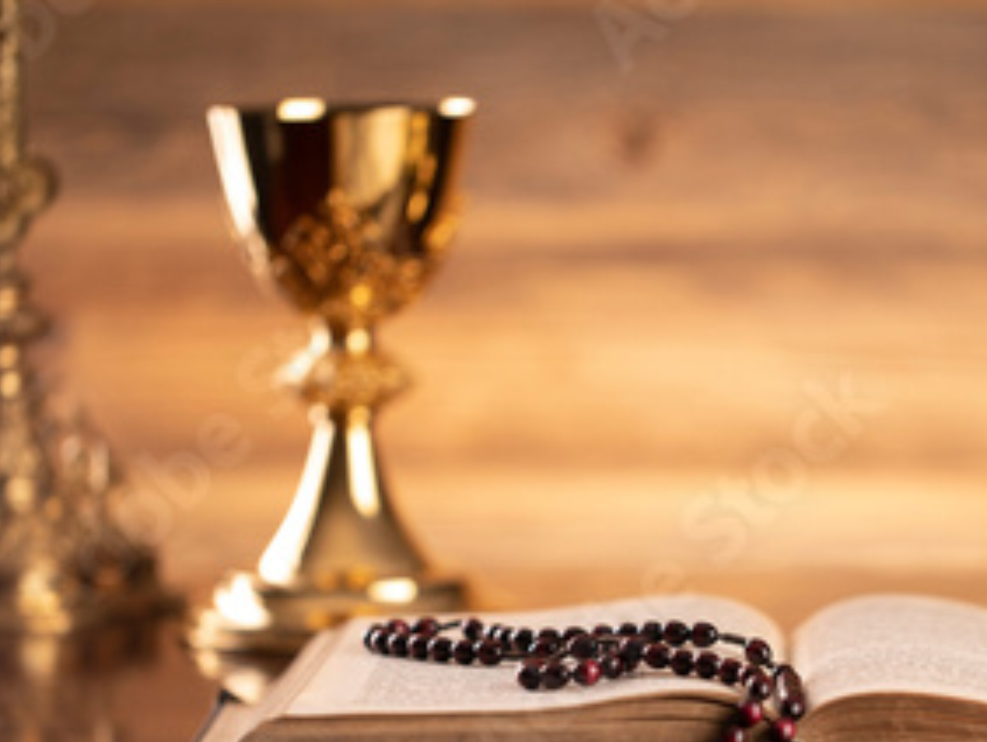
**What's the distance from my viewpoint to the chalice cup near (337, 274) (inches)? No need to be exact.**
It's 55 inches away.

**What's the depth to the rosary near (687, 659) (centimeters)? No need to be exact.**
Around 107 centimeters.

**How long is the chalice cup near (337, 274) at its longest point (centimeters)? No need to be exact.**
About 20 centimeters.

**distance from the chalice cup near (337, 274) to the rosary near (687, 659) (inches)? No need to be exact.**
It's about 15 inches.

